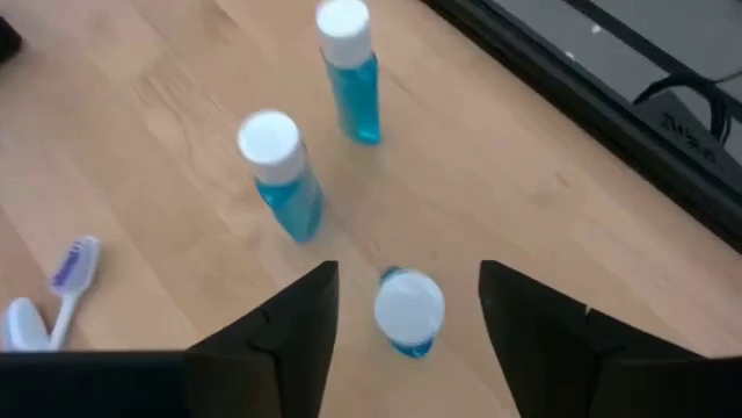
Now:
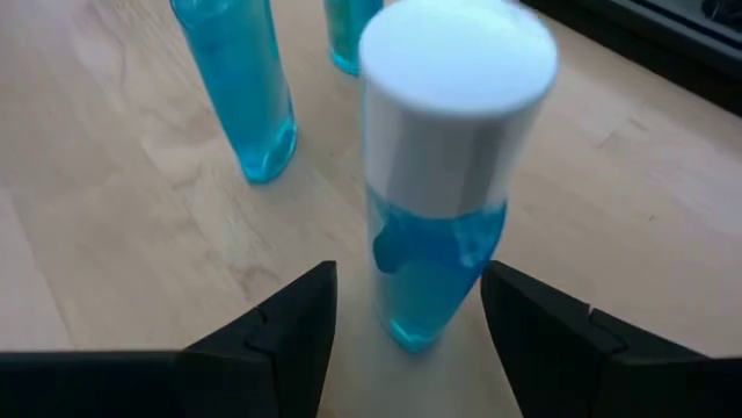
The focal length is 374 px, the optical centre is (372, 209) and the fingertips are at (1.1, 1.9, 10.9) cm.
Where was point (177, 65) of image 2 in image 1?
[226, 138]
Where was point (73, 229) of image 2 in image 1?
[189, 278]
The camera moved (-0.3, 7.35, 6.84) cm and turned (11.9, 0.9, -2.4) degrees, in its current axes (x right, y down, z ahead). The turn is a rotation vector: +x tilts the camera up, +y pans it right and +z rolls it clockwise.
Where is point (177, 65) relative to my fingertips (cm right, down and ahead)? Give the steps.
Match in image 1: (226, 138)
Lens distortion: small
Corrected for the turn = (226, 138) rotated by (-11.9, -0.9, 2.4) degrees = (223, 210)
Parallax in y = 210 - 65 = 145 px
Pixels from centre = 210 - 209 = 1 px
Depth = (focal length · move down - pixels from centre · move ahead) / parallax = (374 · 7.35 - 1 · 6.84) / 145 = (2748.9 - 6.84) / 145 = 2742.06 / 145 = 18.9 cm
Right of the camera = (x - centre x) · depth / focal length = (177 - 372) · 18.9 / 374 = -9.9 cm
Down from the camera = (y - centre y) · depth / focal length = (65 - 209) · 18.9 / 374 = -7.3 cm
Offset = (right, down, depth) - fingertips = (-9.9, -7.3, 18.9) - (1.1, 1.9, 10.9) = (-11.0, -9.2, 8.0) cm
Would closing now pinch that exact spot? no
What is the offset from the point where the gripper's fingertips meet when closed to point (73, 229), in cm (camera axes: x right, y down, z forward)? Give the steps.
Match in image 1: (189, 278)
Lens distortion: small
Corrected for the turn = (189, 278) rotated by (-11.9, -0.9, 2.4) degrees = (166, 355)
Parallax in y = 355 - 229 = 126 px
Pixels from centre = 355 - 209 = 146 px
Depth = (focal length · move down - pixels from centre · move ahead) / parallax = (374 · 7.35 - 146 · 6.84) / 126 = (2748.9 - 998.64) / 126 = 1750.26 / 126 = 13.9 cm
Right of the camera ≈ -11.3 cm
Down from the camera ≈ 0.7 cm
Offset = (right, down, depth) - fingertips = (-11.3, 0.7, 13.9) - (1.1, 1.9, 10.9) = (-12.4, -1.2, 3.0) cm
Would closing now pinch that exact spot? no
